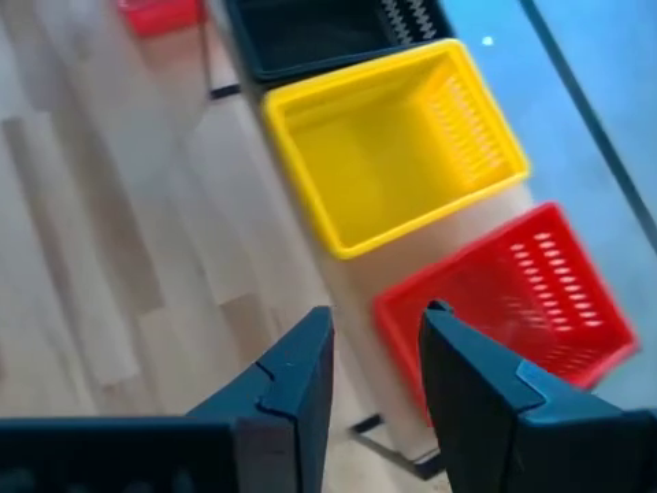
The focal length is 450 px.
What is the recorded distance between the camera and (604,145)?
1345 millimetres

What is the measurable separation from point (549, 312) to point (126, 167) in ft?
1.36

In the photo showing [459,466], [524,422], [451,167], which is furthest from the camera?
[451,167]

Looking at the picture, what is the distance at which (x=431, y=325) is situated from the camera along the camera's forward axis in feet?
0.30

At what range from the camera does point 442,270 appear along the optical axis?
1.000 feet

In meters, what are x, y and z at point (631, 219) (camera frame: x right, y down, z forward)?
(0.916, -0.081, 1.312)

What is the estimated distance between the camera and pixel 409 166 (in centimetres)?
35.4

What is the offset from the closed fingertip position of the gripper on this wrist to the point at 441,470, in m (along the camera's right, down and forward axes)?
(0.059, 0.121, 0.166)

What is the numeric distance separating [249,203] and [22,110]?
24.3 cm

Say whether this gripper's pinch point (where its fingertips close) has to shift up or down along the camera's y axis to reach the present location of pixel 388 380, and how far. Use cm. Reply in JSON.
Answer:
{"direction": "down", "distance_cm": 7.5}

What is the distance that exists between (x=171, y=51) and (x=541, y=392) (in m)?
0.54

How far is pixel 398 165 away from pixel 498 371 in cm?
29.6

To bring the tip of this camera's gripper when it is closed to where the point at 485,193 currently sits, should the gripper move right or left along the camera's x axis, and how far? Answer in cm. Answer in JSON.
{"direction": "right", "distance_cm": 9.6}

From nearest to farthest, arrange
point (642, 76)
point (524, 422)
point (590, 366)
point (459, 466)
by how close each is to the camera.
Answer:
point (524, 422) → point (459, 466) → point (590, 366) → point (642, 76)

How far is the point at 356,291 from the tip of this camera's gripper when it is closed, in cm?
21.3

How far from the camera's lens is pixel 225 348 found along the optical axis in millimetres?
433

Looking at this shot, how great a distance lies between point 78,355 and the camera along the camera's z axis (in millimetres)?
403

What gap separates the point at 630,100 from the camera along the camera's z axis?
140.5 centimetres

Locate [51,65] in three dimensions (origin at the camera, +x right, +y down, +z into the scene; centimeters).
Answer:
(-28.9, -19.0, 46.4)

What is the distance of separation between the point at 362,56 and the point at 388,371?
0.23 meters

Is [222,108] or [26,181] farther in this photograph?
[222,108]

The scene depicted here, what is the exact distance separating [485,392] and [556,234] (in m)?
0.28

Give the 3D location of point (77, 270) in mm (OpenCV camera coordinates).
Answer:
(-237, 23, 420)

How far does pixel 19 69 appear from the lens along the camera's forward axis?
0.46 meters

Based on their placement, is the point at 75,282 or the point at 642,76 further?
the point at 642,76

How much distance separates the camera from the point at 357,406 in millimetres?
448

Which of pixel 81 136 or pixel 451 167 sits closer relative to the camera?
pixel 451 167
